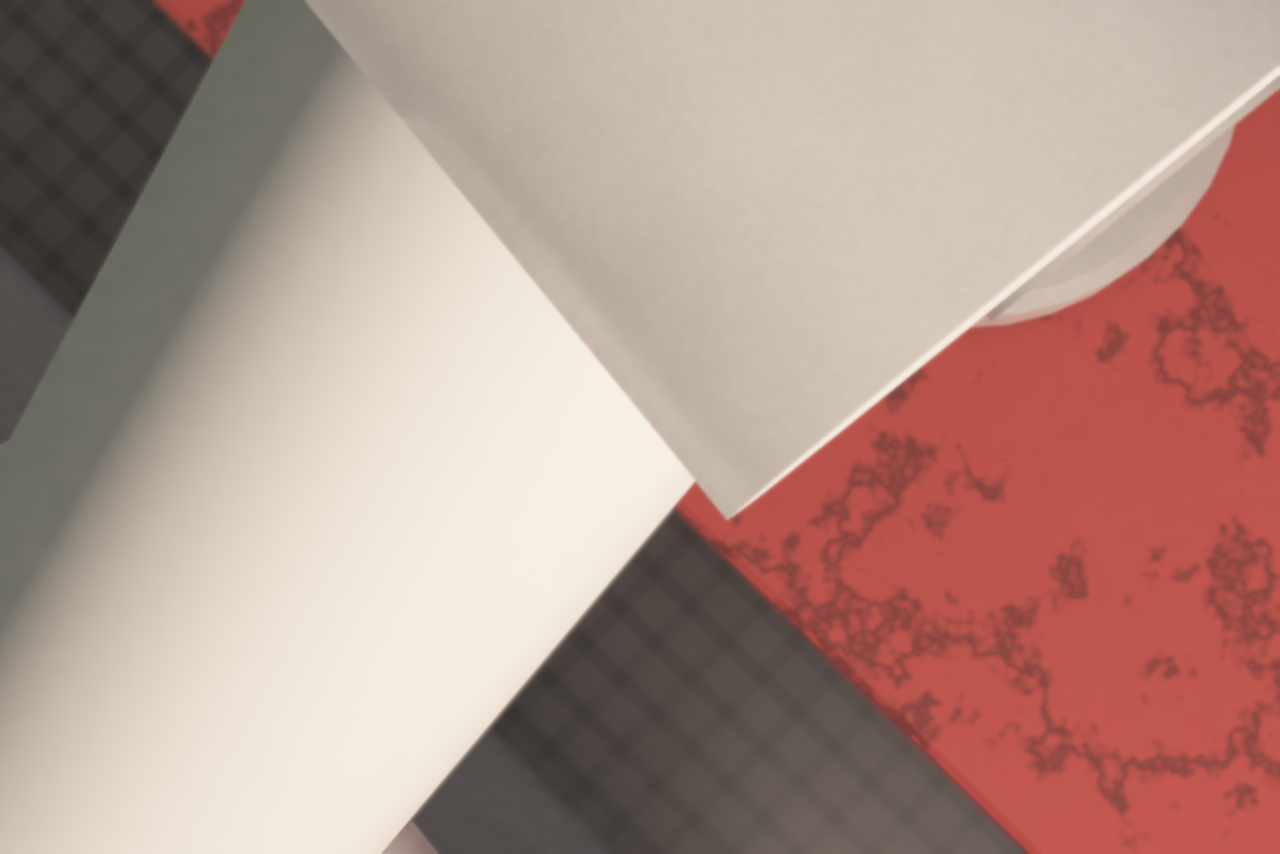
So how far away from us is the point at (589,736) in this picture? I need it in centimeters. Number only.
159.8

Nearer to camera: the point at (550,357), or the point at (713,65)?
point at (713,65)

Which is farther from the spot the photo was taken from, the point at (373,743) or the point at (1162,193)?
point at (1162,193)

is the camera less than 20 cm away from the point at (1160,26)
Return a boolean.
false

Give me the range from the camera to the point at (1277,80). I need it in centimeters. Number only.
61.2

How far apart are the point at (713,65) and the point at (1160,26) in real space, point to point? I need it in centimeters. Number only.
3.7

